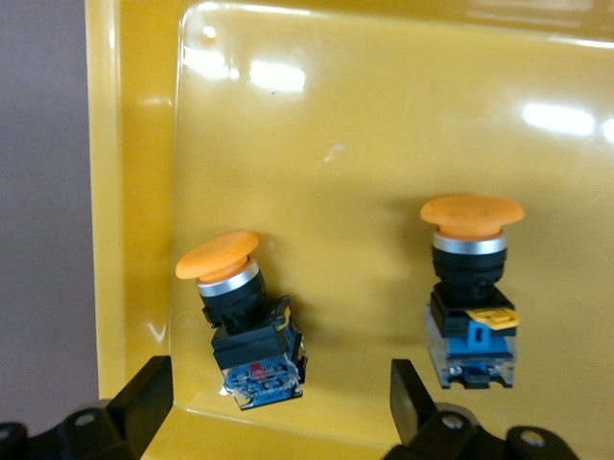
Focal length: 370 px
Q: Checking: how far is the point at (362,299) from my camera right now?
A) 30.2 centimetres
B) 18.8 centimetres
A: B)
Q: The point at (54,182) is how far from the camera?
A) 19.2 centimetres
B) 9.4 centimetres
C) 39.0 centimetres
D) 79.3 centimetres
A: A)
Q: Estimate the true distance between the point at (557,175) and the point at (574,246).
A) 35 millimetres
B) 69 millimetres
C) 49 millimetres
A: A)
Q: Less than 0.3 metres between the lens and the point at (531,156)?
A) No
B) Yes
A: B)
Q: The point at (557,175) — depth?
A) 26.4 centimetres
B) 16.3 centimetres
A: B)
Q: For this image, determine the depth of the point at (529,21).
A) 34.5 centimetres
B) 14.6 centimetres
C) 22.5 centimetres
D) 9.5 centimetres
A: B)
